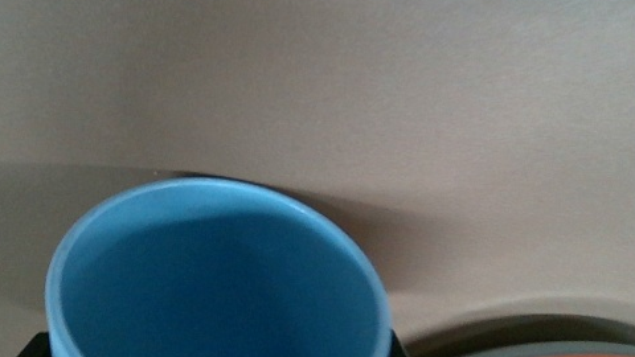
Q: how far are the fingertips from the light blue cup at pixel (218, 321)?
5 mm.

